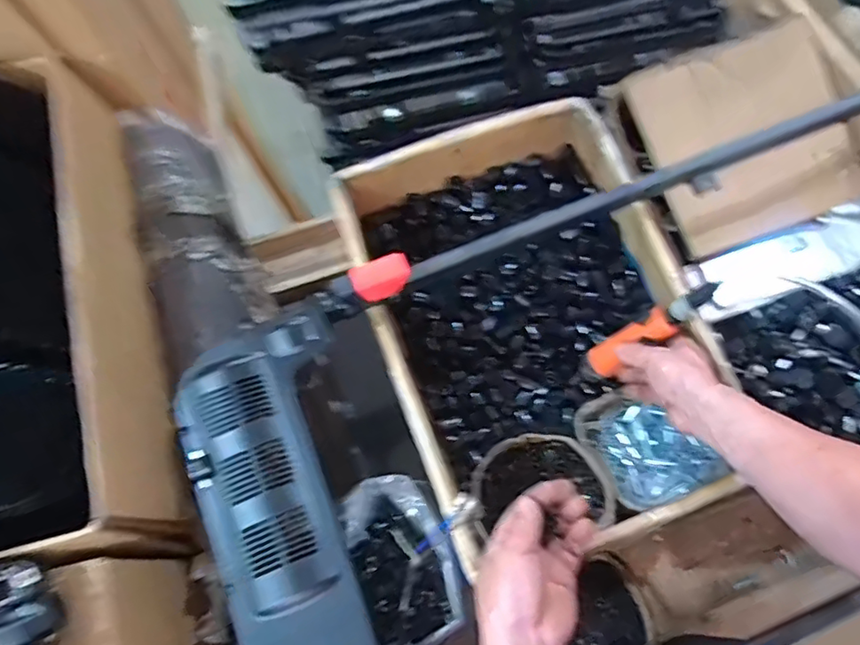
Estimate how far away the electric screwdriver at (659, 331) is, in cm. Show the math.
Edges: (591, 370), (717, 284)
True span across the line of sight ~ 17.9 cm
Apparent span = sqrt((717 - 591)**2 + (370 - 284)**2) = 153 px
Focal length ~ 600 px
Distance = focal length * true span / apparent span = 600 * 17.9 / 153 = 70.2 cm
